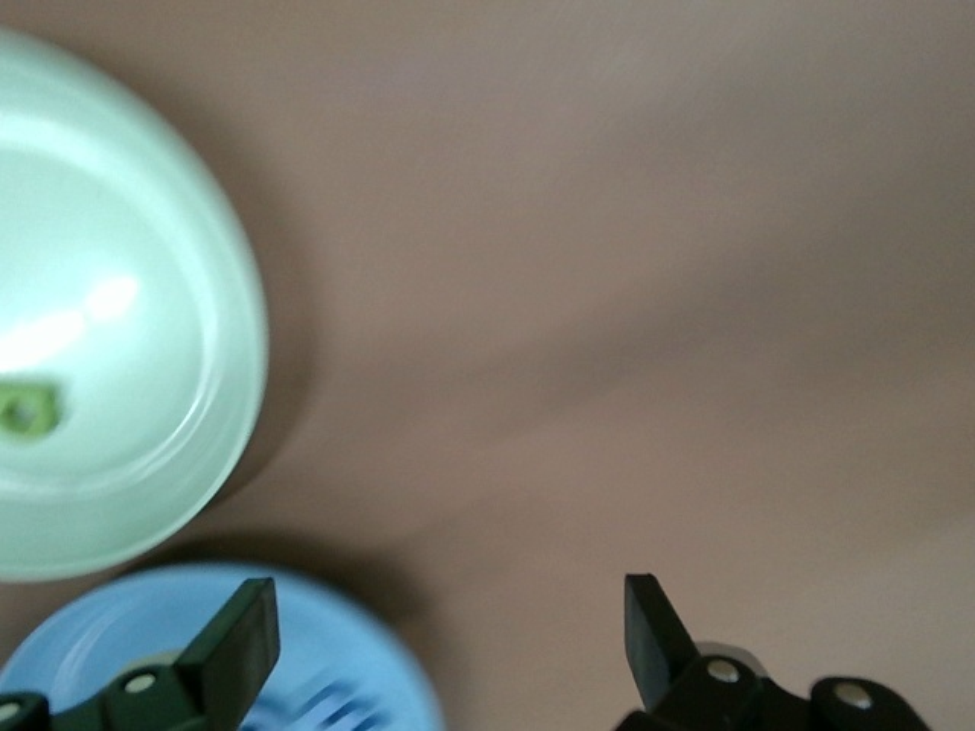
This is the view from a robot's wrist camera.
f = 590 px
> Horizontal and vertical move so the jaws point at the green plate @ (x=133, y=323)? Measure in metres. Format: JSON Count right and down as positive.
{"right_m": -0.124, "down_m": -0.069}
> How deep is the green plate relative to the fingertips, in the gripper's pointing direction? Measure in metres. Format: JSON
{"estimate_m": 0.067}
